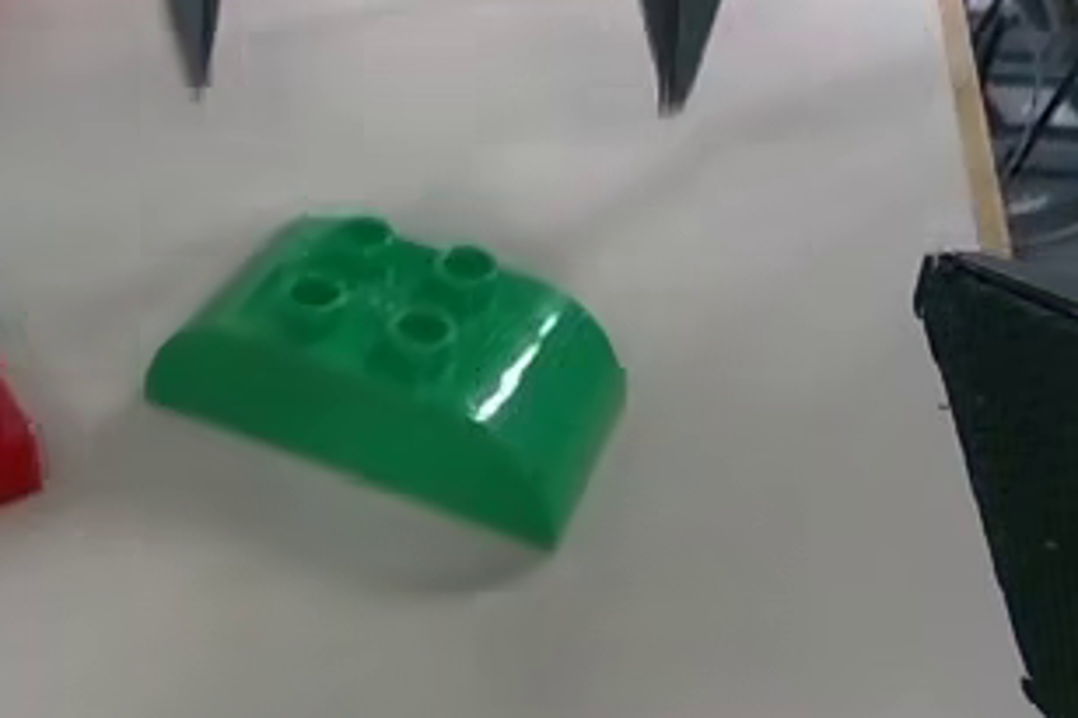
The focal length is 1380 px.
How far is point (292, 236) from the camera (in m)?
0.20
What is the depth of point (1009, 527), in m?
0.09
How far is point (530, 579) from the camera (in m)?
0.17
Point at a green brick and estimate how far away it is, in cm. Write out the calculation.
Location: (390, 376)
Opposite edges: (220, 289), (606, 437)
Size in the image = sqrt((606 - 220)^2 + (437 - 289)^2) = 413 px
Physical size ≈ 5.7 cm
Depth = focal length * physical size / size in the image = 1380 * 5.7 / 413 = 19.0 cm
